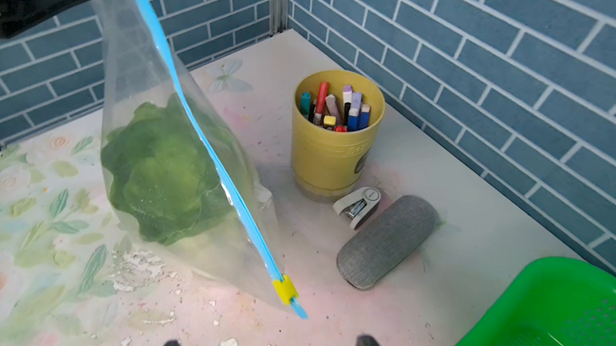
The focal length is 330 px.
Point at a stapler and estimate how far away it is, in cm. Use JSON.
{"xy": [356, 205], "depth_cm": 49.1}
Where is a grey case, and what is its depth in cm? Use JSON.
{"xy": [387, 241], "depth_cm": 44.2}
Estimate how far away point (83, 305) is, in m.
0.430
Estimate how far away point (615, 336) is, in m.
0.345
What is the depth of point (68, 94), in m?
0.657
